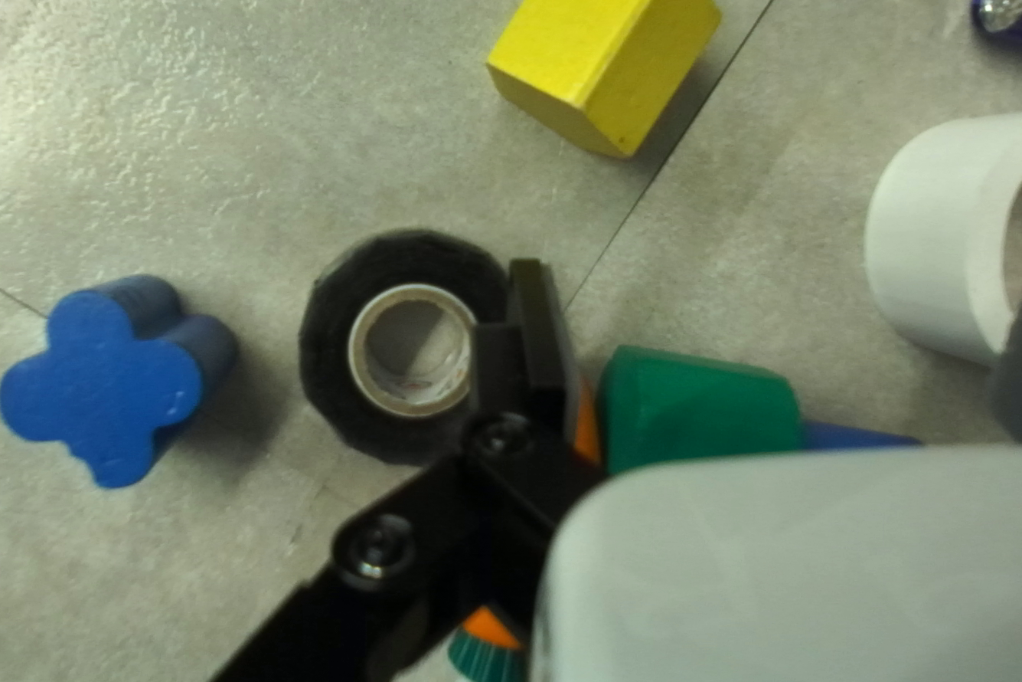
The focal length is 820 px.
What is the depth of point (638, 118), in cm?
19.1
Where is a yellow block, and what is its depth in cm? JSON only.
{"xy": [596, 32], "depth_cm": 18.0}
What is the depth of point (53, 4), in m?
0.208
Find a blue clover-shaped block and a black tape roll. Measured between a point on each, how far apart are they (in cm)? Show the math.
Blue clover-shaped block: at (100, 384), depth ≈ 17.7 cm
Black tape roll: at (332, 354), depth ≈ 19.0 cm
Difference across the image ≈ 4.9 cm
Depth difference = 19.0 − 17.7 = 1.3 cm
Distance = √(difference across the image² + depth difference²) = √(4.9² + 1.3²) = 5.1 cm
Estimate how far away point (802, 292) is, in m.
0.227
